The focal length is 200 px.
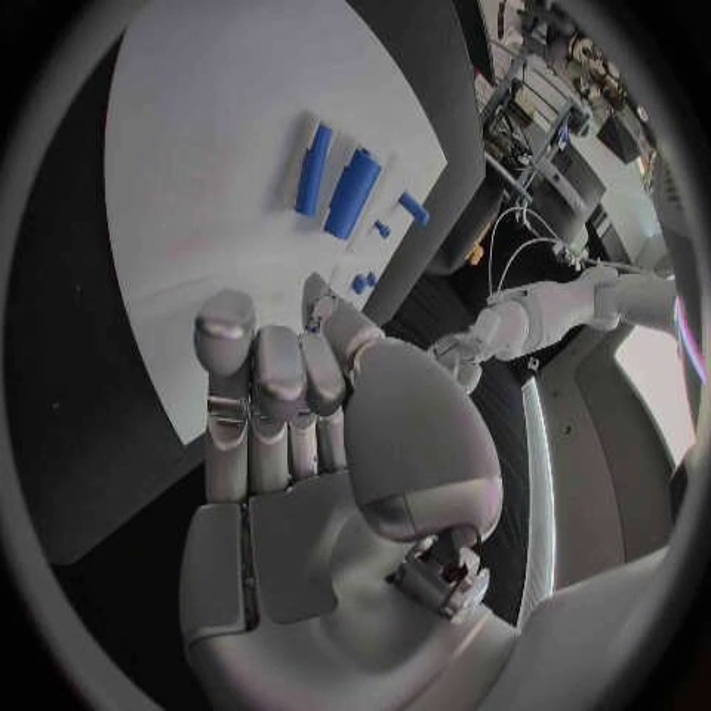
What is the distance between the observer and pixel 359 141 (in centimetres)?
13.4

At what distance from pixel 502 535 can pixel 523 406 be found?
6.695 ft

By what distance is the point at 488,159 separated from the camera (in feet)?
2.52

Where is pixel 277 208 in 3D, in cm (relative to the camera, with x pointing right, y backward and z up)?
(-5.5, -13.1, 9.0)

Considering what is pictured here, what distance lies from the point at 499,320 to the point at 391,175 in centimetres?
27.5

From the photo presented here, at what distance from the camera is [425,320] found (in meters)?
1.76

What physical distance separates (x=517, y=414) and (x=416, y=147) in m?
2.75

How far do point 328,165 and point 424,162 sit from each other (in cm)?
16.8

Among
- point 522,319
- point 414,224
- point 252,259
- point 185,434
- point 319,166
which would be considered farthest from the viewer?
point 414,224

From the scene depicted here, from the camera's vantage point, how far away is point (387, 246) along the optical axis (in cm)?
31.7

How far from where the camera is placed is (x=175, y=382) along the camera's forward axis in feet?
0.49

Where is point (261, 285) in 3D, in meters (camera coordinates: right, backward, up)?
(-0.081, -0.170, 0.051)

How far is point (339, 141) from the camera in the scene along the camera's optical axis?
12.3cm

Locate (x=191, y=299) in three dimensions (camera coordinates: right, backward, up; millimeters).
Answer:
(-122, -124, 34)

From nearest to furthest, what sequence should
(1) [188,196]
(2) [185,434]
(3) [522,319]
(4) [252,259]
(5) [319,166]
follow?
(1) [188,196], (5) [319,166], (4) [252,259], (2) [185,434], (3) [522,319]

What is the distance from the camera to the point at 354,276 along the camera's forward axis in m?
0.30

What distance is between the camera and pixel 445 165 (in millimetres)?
254

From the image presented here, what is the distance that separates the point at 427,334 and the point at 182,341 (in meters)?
1.74

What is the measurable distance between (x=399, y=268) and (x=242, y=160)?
0.44 metres

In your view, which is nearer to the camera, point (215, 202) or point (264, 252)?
point (215, 202)

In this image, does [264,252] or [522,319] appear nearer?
[264,252]

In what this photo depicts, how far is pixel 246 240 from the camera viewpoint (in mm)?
130

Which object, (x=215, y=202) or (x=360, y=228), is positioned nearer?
(x=215, y=202)
